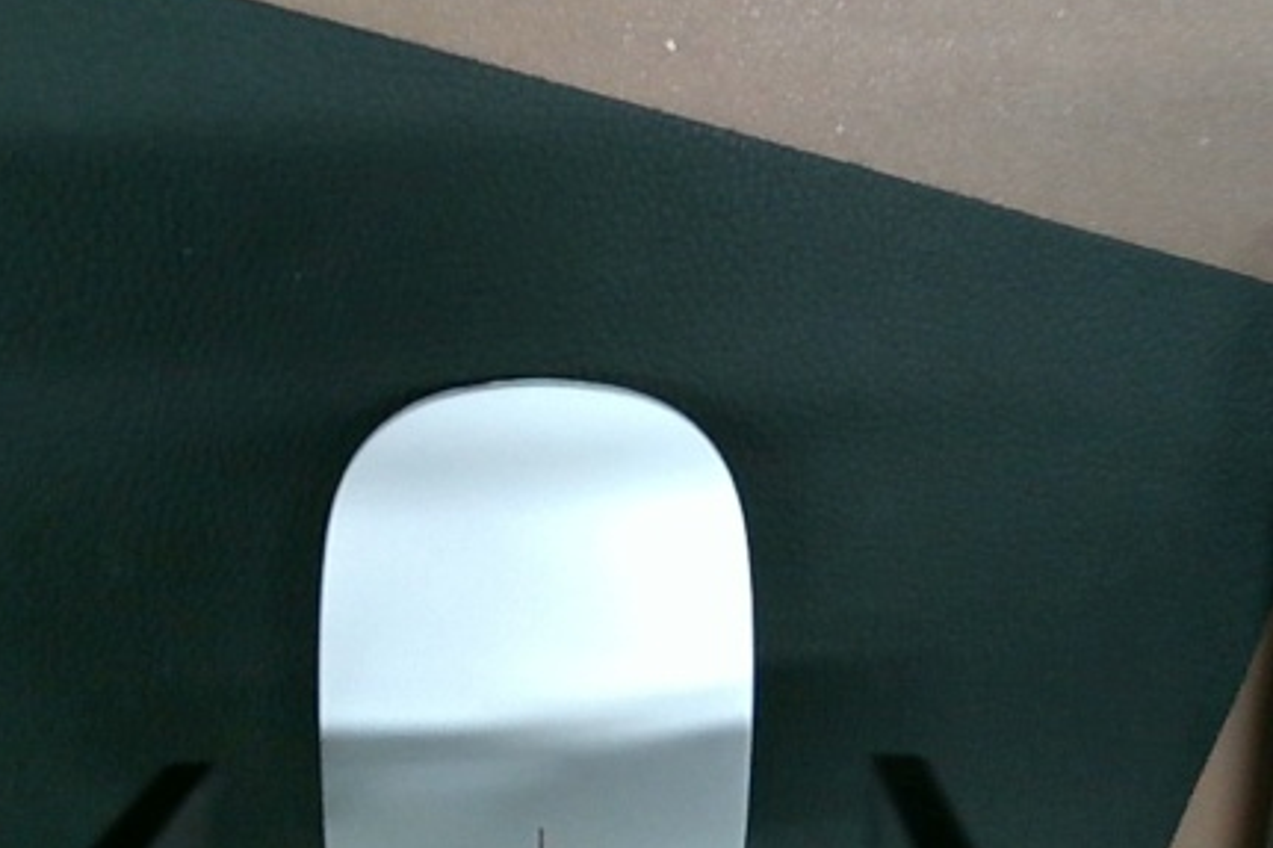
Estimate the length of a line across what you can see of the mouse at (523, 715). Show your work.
Real size ≈ 5.7 cm
Endpoints: (320, 715), (751, 715)
Apparent size = 751 - 320 = 431 px
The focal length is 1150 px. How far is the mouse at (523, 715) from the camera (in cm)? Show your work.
Depth = focal length * real size / apparent size = 1150 * 5.7 / 431 = 15.2 cm
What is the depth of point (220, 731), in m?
0.169
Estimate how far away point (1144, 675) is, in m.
0.185
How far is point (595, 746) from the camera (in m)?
0.152
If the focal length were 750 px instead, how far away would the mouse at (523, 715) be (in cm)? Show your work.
Depth = focal length * real size / apparent size = 750 * 5.7 / 431 = 9.9 cm
